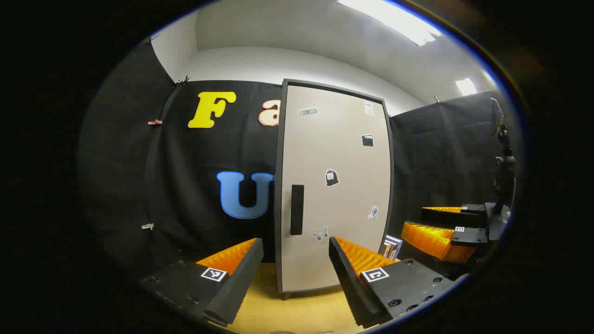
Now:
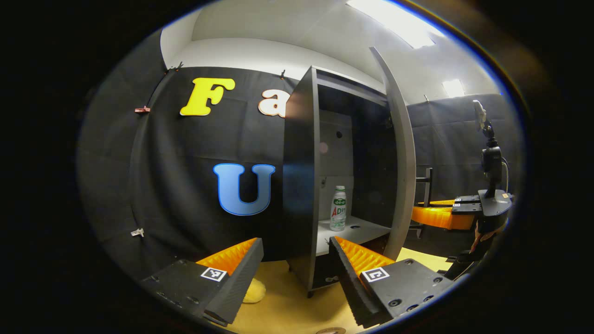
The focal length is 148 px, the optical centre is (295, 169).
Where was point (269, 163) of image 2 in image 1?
[267, 172]
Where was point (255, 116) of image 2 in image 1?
[255, 127]
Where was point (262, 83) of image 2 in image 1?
[262, 94]
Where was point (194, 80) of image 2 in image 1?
[199, 95]
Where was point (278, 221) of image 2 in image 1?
[275, 225]
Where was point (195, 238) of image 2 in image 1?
[200, 236]
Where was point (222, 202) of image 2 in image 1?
[223, 206]
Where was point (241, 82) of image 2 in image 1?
[242, 94]
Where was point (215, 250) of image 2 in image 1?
[216, 250]
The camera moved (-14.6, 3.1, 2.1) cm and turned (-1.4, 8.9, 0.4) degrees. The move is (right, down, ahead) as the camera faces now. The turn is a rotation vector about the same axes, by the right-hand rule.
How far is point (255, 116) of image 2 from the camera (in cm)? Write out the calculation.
Match in image 1: (255, 127)
Lens distortion: too large to triangulate
Depth ≈ 77.4 cm
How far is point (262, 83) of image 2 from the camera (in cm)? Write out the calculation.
Match in image 1: (262, 94)
Lens distortion: too large to triangulate
Depth ≈ 81.1 cm
